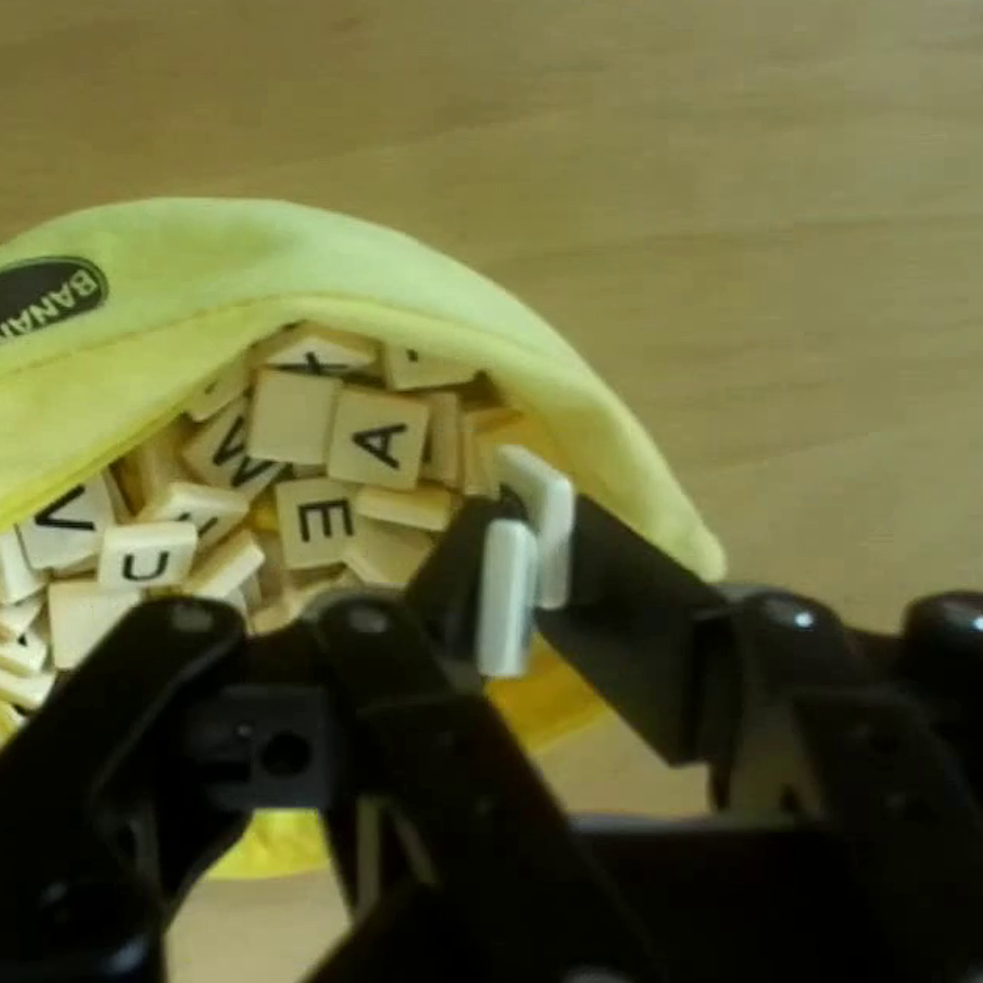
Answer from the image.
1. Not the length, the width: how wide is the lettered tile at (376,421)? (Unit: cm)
About 1.9 cm
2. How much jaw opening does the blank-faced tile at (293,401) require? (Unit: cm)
About 1.7 cm
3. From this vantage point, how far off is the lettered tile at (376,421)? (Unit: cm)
About 23.9 cm
